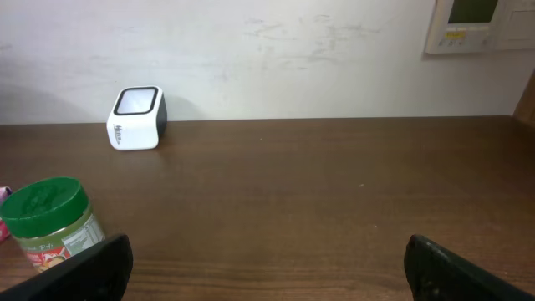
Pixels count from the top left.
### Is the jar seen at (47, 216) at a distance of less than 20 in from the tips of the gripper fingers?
yes

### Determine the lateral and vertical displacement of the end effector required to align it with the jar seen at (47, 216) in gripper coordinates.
7.7 in left / 3.3 in down

